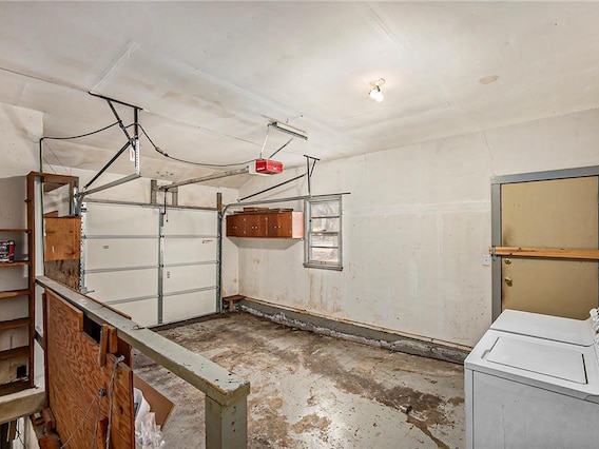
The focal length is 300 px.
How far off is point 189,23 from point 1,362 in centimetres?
337

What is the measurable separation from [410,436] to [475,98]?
9.79 feet

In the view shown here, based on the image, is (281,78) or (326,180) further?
(326,180)

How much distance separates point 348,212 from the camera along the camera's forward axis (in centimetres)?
489

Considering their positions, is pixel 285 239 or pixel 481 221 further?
pixel 285 239

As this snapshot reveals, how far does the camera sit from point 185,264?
20.0 feet

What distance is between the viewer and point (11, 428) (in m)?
3.13

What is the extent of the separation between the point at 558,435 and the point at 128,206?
5922 mm

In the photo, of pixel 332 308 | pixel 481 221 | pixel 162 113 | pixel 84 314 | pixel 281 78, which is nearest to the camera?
pixel 84 314

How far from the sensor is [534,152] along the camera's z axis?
3.26m

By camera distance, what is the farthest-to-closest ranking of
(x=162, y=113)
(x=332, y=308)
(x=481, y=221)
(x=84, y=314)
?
(x=332, y=308)
(x=481, y=221)
(x=162, y=113)
(x=84, y=314)

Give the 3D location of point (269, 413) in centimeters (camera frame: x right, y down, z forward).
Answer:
(-28, 178, 286)

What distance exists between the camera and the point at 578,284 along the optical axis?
2998 millimetres

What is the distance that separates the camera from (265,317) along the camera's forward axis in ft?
20.0

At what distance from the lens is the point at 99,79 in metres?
2.38

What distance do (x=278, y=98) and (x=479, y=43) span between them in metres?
1.56

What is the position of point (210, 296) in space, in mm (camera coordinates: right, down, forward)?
(-1894, 1534, 6451)

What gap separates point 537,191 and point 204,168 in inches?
196

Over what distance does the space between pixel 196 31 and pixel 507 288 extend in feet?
12.7

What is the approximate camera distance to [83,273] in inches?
188

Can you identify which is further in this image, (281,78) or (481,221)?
(481,221)

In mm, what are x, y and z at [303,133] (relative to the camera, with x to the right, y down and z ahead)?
(45, -1091, 3613)

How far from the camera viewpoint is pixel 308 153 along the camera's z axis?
4.70 metres
